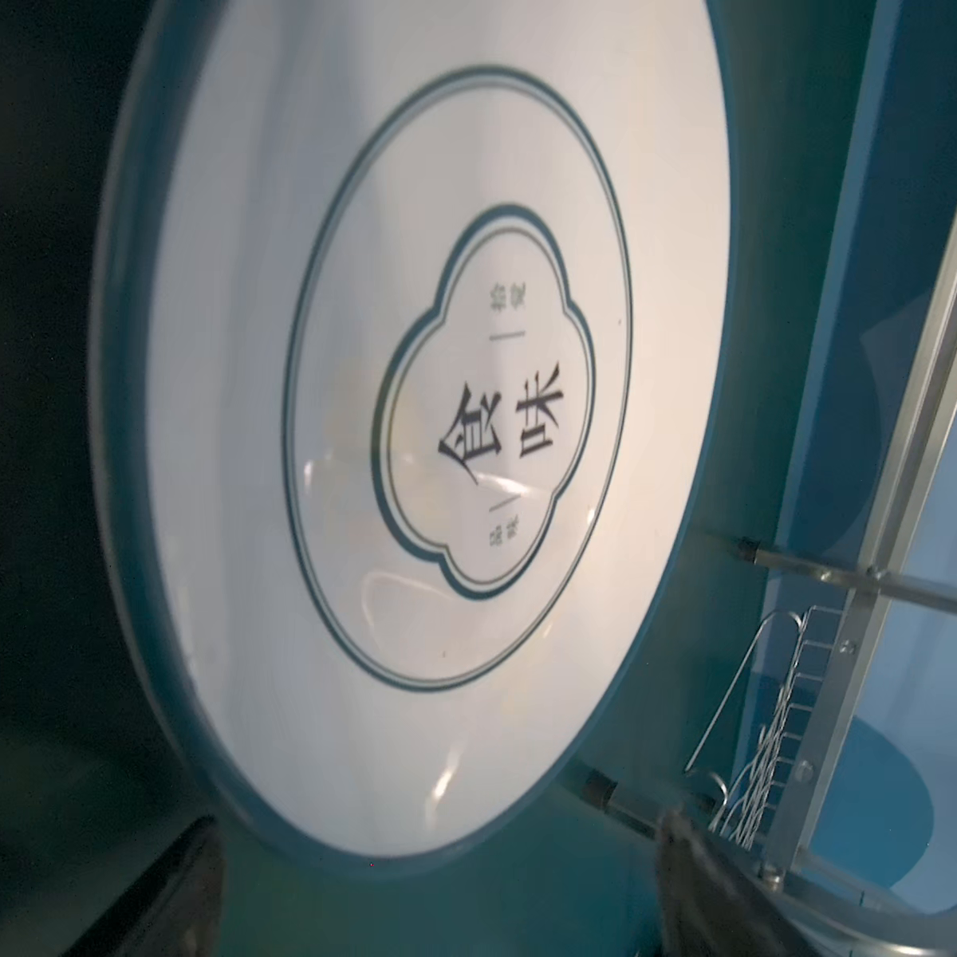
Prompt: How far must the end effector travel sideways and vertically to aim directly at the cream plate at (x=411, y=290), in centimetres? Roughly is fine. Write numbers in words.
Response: Left by one centimetre, up by eight centimetres

